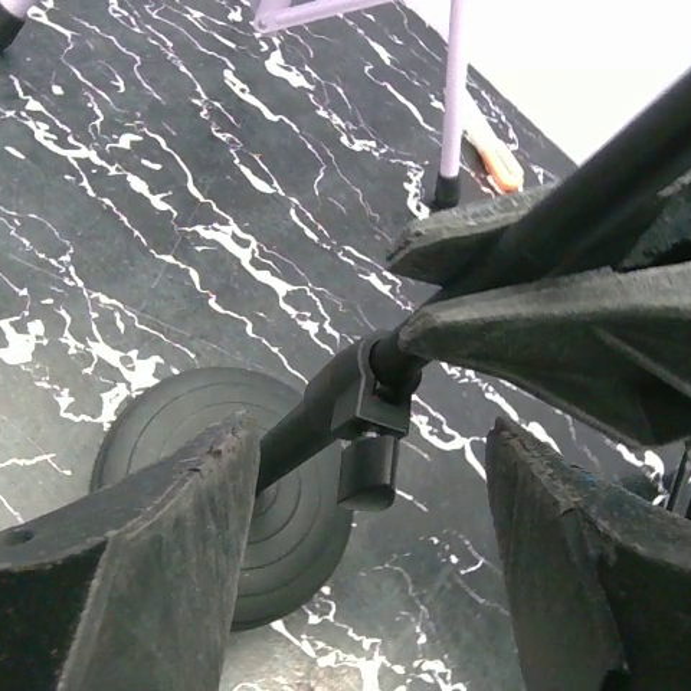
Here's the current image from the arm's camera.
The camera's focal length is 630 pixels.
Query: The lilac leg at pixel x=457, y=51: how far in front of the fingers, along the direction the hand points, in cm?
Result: 31.4
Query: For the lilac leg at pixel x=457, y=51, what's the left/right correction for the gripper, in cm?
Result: right: 5.1
